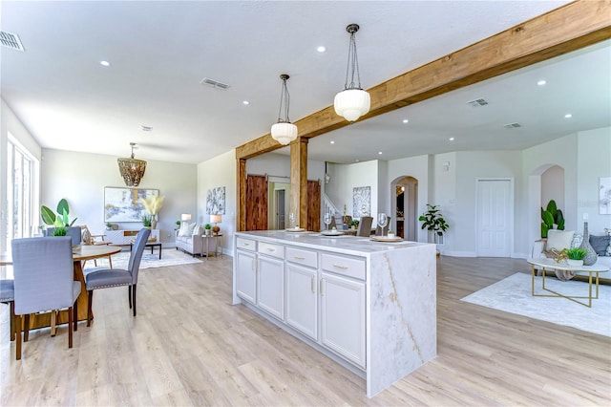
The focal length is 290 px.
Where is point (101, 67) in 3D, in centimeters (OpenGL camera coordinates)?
(-233, 156, -337)

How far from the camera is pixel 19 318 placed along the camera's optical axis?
2531 mm

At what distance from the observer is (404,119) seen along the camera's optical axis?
5258mm

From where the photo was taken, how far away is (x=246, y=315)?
11.7 ft

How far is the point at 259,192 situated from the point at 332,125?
4.17 meters

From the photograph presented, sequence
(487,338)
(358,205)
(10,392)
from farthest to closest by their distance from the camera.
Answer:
(358,205) → (487,338) → (10,392)

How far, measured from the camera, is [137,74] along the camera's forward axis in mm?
3545

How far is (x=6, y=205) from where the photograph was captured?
456 cm

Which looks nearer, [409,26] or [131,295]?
[409,26]

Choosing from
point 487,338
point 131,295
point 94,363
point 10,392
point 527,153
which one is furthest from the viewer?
point 527,153

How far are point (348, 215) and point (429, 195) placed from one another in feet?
9.24

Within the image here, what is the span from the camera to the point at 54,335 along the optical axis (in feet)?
9.70

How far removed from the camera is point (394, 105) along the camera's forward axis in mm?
3691

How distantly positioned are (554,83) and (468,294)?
10.0 ft

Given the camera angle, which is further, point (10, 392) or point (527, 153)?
point (527, 153)

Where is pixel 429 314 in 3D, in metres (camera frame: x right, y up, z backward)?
(1.04, -0.94, -2.49)

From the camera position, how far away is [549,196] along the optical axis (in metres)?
8.95

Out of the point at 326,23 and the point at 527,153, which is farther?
the point at 527,153

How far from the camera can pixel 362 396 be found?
6.67 feet

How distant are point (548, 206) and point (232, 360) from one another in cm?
808

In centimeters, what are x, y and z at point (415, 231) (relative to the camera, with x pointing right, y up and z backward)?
(370, -94, -989)

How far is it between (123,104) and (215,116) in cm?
138

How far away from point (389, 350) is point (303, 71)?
2.98 m
